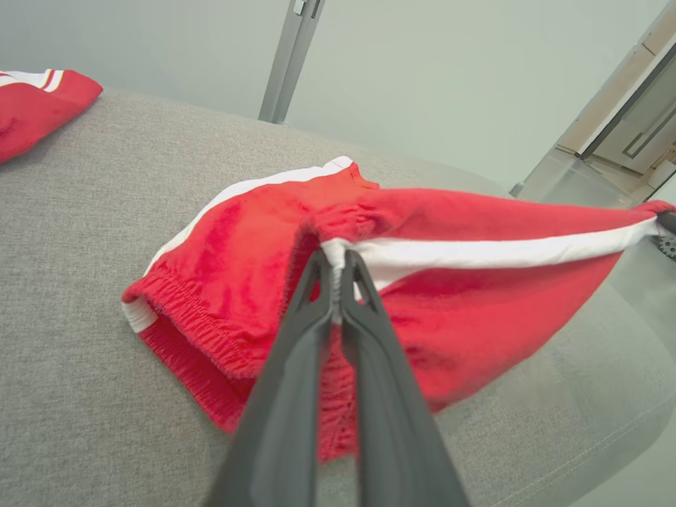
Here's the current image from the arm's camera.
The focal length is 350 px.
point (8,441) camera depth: 5.1 in.
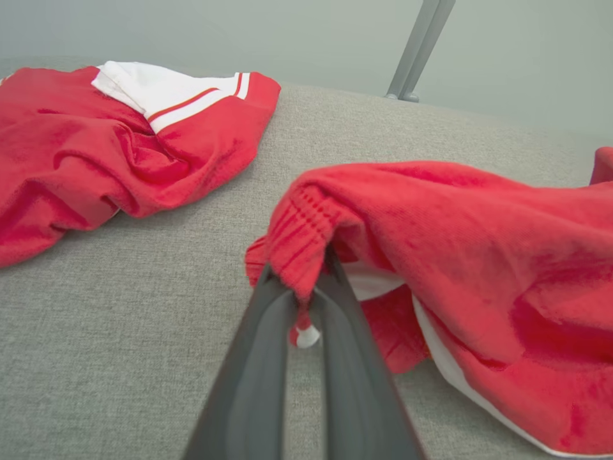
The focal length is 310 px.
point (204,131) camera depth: 8.0 in.
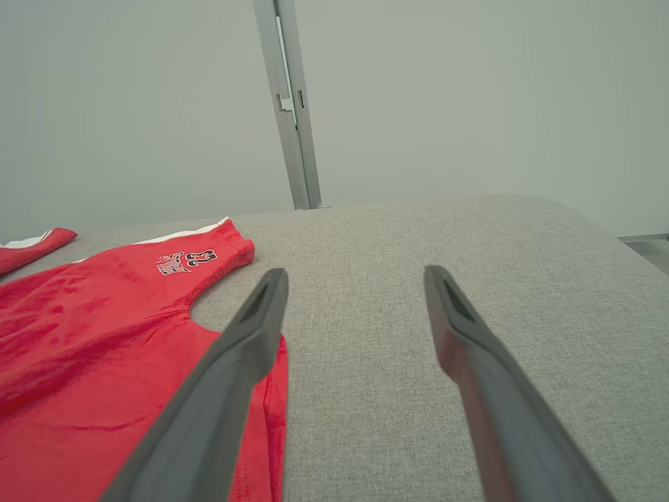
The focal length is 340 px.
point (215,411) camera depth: 2.5 in.
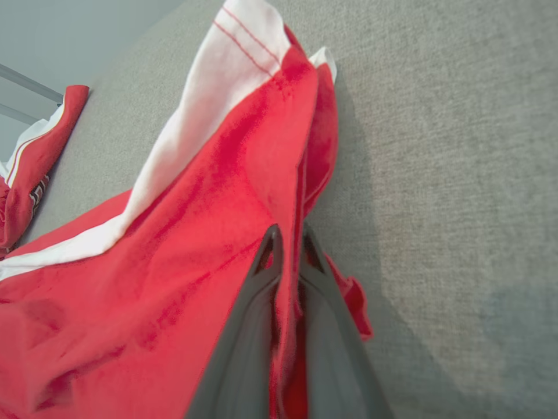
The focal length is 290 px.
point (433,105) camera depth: 3.9 in.
